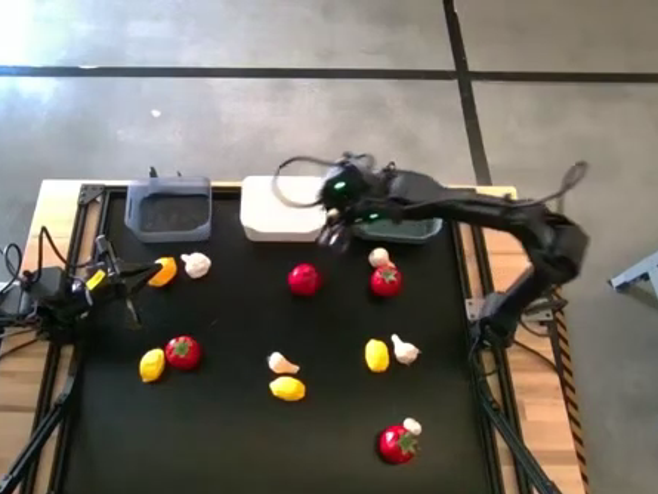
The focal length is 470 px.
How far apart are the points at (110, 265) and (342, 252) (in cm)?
44.4
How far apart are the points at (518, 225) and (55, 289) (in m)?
0.730
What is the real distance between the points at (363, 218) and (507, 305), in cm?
31.1
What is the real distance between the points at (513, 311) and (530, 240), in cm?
23.0
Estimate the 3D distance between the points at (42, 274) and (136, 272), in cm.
16.5
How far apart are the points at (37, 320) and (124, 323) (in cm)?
15.7
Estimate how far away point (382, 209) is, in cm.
78.2
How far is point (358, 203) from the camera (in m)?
0.866
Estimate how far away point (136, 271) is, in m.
0.889
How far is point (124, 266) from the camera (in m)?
0.881
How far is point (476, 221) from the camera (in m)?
0.724
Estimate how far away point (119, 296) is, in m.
0.882
